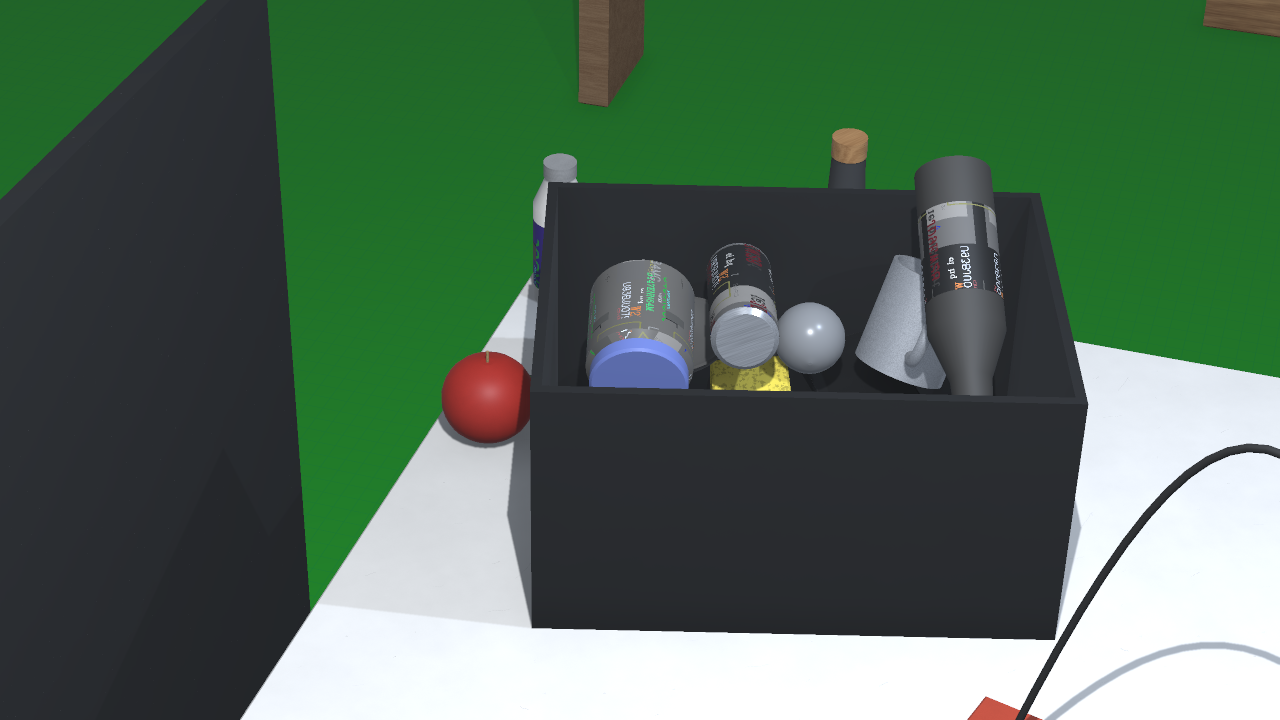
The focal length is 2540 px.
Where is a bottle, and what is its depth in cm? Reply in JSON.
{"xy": [961, 270], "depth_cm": 192.1}
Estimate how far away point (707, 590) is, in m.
1.920
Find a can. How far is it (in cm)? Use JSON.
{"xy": [742, 306], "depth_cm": 195.1}
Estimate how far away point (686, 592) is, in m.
1.922
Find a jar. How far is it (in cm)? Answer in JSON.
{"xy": [641, 327], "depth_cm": 193.1}
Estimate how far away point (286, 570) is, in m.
2.683
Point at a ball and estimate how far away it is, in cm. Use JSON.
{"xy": [810, 338], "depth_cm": 199.7}
